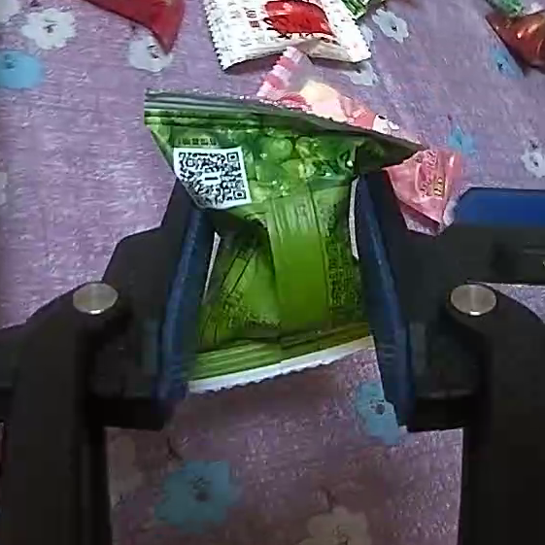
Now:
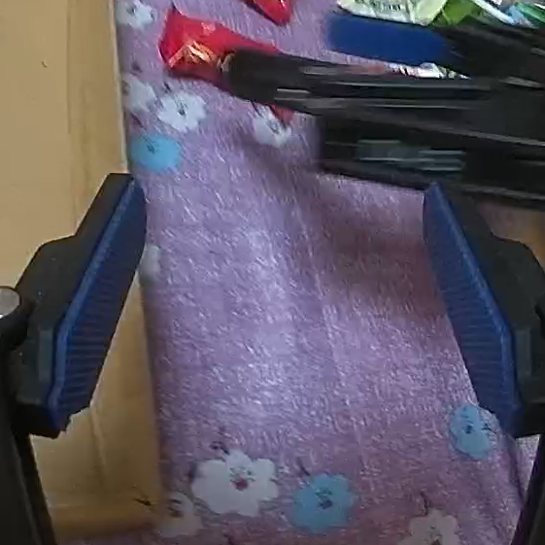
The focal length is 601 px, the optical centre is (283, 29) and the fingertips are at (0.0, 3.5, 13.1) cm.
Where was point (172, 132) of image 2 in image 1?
[35, 49]
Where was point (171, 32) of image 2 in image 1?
out of view
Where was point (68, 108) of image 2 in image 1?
out of view
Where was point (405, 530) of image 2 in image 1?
[303, 531]
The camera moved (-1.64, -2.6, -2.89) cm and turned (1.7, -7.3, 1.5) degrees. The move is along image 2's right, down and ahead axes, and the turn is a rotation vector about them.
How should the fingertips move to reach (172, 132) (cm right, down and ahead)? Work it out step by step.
Same point in image 1: (35, 49)
Lens distortion: significant, but it mostly cancels in the depth
Without the rotation = (35, 49) rotated by (-1.7, 7.3, -1.5) degrees = (121, 71)
Disparity in y = 71 − 132 = -61 px
Pixels from centre = 71 − 29 = 42 px
Depth = (focal length × move down − pixels from centre × move ahead) ÷ disparity = (601 × (-2.6) − 42 × (-2.89)) ÷ (-61) = (-1562.6 − (-121.38)) ÷ (-61) = -1441.22 ÷ (-61) = 23.6 cm
Right of the camera ≈ -4.5 cm
Down from the camera ≈ 4.1 cm
Offset = (right, down, depth) − fingertips = (-4.5, 4.1, 23.6) − (0.0, 3.5, 13.1) = (-4.5, 0.6, 10.5) cm
Would the fingertips close on that exact spot? no
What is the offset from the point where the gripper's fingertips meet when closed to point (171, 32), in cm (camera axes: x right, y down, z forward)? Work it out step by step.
Same point in image 1: out of view, so can't triangulate
Estimated depth ≈ 25.4 cm
Right of the camera = (x − centre x) × depth ÷ focal length = (171 − 283) × 25.4 ÷ 601 = -4.7 cm
Down from the camera = (y − centre y) × depth ÷ focal length = (32 − 29) × 25.4 ÷ 601 = 0.1 cm
Offset = (right, down, depth) − fingertips = (-4.7, 0.1, 25.4) − (0.0, 3.5, 13.1) = (-4.7, -3.4, 12.3) cm
Would the fingertips close on that exact spot? no
